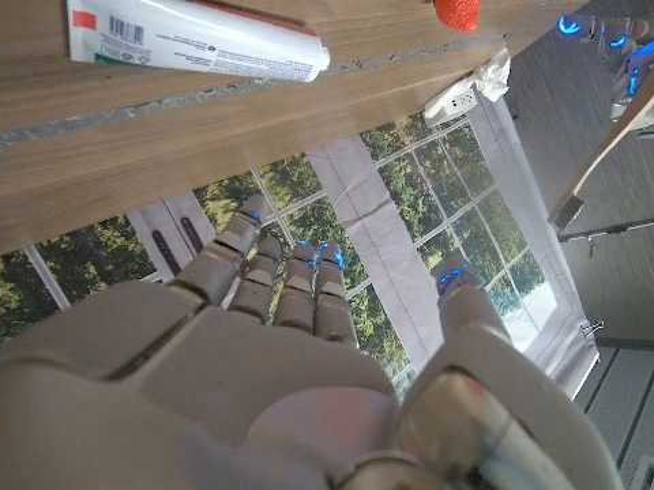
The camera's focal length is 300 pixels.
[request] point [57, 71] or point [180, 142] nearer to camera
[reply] Between point [57, 71] and point [180, 142], the one more in the foreground is point [57, 71].
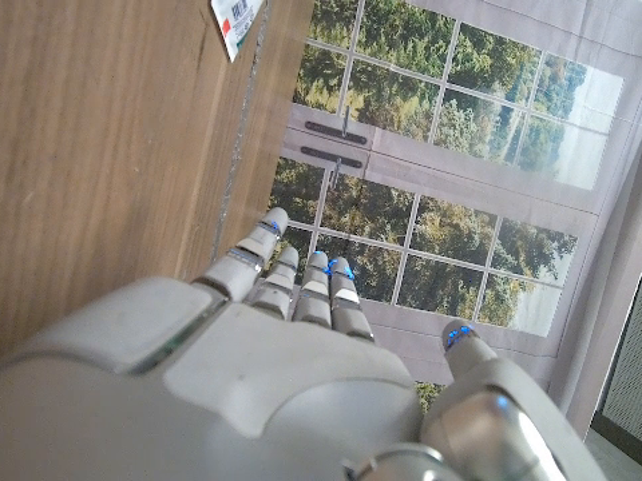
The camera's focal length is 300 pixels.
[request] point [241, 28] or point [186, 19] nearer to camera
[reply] Between point [241, 28] and point [186, 19], the one more in the foreground is point [186, 19].
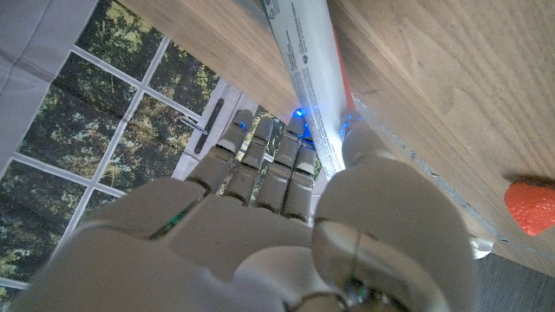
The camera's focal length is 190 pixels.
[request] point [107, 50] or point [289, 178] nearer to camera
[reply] Between point [107, 50] and point [289, 178], the one more in the foreground is point [289, 178].
